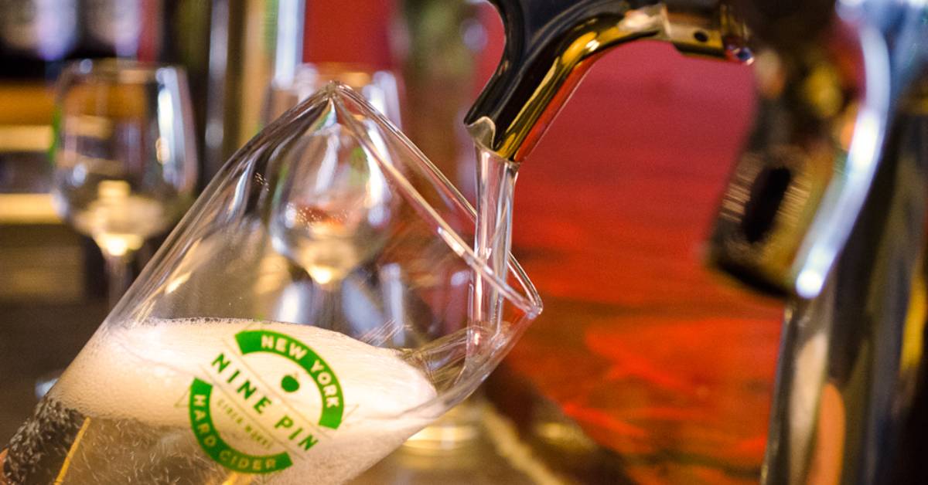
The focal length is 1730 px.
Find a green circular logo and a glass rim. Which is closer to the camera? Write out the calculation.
Green circular logo: pixel (263, 402), depth ≈ 39.2 cm
Glass rim: pixel (458, 199), depth ≈ 43.3 cm
Comparison: 39.2 < 43.3
Closer: green circular logo
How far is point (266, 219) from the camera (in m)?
0.425
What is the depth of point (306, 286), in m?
0.419
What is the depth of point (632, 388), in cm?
62.5
